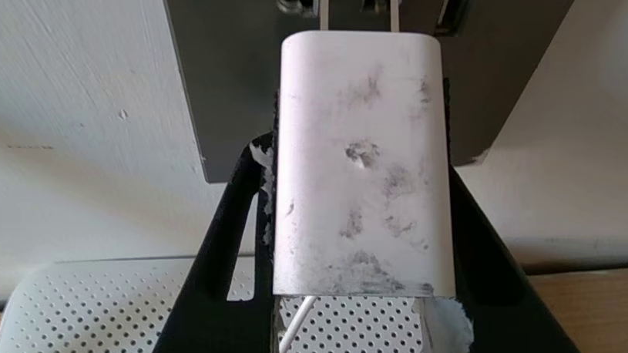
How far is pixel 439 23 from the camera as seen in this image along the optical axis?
10.9cm

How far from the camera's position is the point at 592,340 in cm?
23.2

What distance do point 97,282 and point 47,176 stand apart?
6.2cm

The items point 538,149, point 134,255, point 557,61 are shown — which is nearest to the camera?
point 557,61

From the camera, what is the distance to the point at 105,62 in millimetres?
121

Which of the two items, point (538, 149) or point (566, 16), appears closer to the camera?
point (566, 16)

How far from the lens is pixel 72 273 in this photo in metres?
0.203

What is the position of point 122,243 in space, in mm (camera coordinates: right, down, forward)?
(-76, 27, 197)

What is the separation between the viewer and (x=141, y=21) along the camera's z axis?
112 mm

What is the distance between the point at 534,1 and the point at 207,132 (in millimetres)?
83

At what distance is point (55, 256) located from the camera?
20.1 cm

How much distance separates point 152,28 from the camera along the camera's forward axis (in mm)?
114

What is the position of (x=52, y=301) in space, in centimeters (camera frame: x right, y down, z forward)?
(-10.4, 5.0, 19.6)

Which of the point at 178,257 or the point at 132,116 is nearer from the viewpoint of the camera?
the point at 132,116

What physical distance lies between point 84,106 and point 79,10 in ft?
0.106

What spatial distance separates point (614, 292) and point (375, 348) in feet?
0.410

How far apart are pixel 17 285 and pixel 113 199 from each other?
9.2 cm

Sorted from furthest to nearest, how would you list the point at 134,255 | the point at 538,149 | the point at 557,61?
the point at 134,255 > the point at 538,149 > the point at 557,61

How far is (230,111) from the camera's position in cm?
12.6

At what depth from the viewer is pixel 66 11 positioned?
0.108 m

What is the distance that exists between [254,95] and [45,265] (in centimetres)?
14.2

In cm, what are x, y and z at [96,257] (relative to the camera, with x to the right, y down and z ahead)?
(-9.0, 3.3, 20.4)
